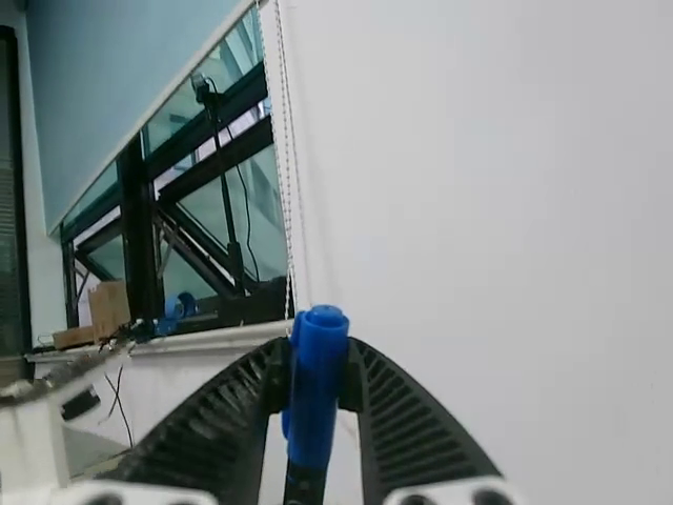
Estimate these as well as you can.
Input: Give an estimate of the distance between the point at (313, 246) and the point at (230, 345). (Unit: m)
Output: 0.284 metres
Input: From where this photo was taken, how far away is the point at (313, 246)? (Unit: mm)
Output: 682 millimetres
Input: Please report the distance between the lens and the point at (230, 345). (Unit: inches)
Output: 33.1 inches
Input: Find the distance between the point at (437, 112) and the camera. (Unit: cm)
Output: 52.0 centimetres
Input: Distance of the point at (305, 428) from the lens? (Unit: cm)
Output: 12.7 centimetres
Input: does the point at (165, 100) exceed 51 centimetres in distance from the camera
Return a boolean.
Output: true
